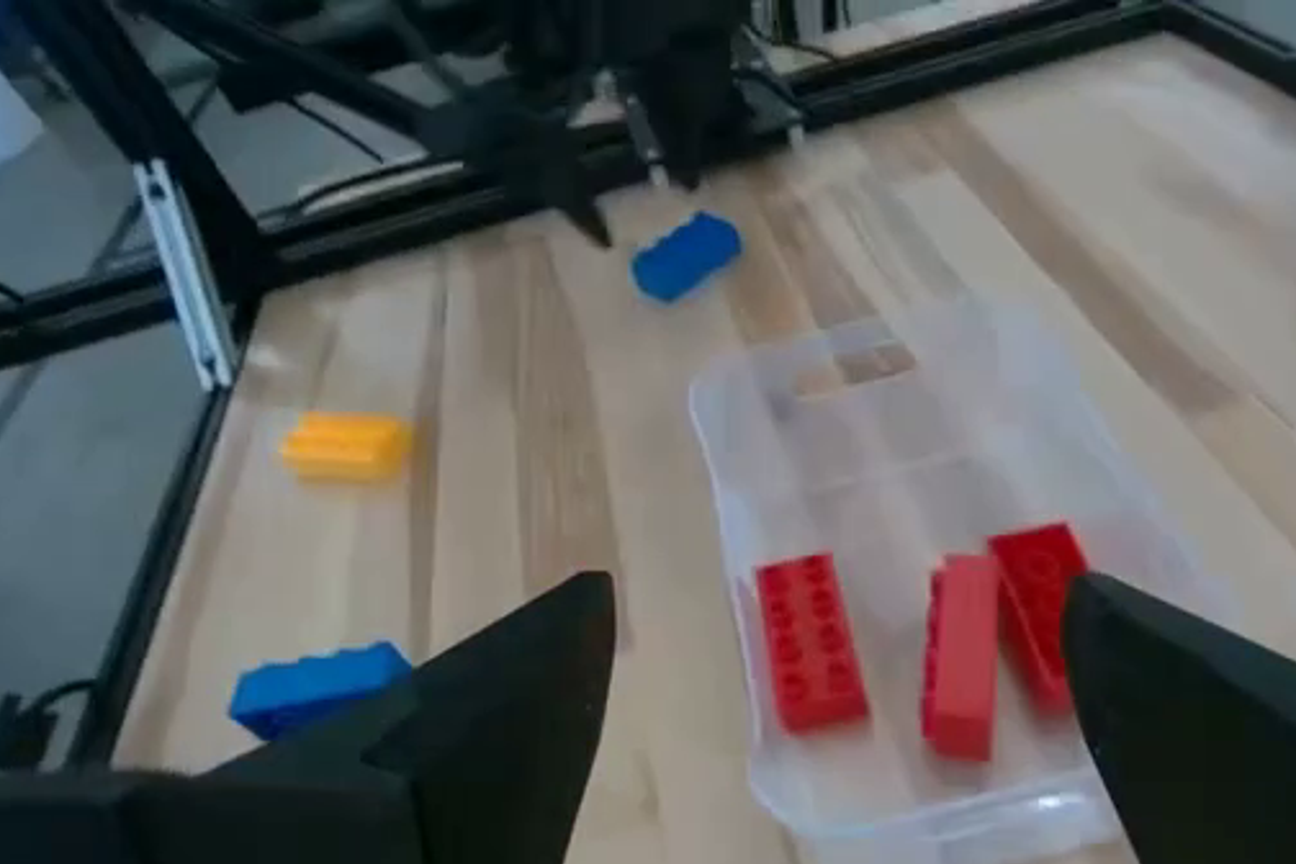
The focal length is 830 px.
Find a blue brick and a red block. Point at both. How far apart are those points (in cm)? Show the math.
Blue brick: pixel (291, 693), depth ~ 32.3 cm
Red block: pixel (806, 618), depth ~ 31.3 cm
Gap in the image plane ~ 20.3 cm
Depth gap = 32.3 - 31.3 = 1.0 cm
Total distance = sqrt(gap in the image plane**2 + depth gap**2) = sqrt(20.3**2 + 1.0**2) = 20.3 cm
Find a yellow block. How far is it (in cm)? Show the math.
Location: (343, 446)
Opposite edges: (284, 443), (407, 449)
Span in pixels = sqrt((407 - 284)**2 + (449 - 443)**2) = 123 px
Physical span ~ 6.9 cm
Distance = focal length * physical span / span in pixels = 830 * 6.9 / 123 = 46.6 cm
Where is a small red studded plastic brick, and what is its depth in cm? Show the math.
Location: (1040, 554)
Opposite edges: (1035, 532), (1060, 712)
Span in pixels = sqrt((1060 - 1035)**2 + (712 - 532)**2) = 182 px
Physical span ~ 6.6 cm
Distance = focal length * physical span / span in pixels = 830 * 6.6 / 182 = 30.1 cm
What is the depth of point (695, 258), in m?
0.514
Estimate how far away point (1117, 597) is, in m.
0.095
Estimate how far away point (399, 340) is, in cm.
53.7
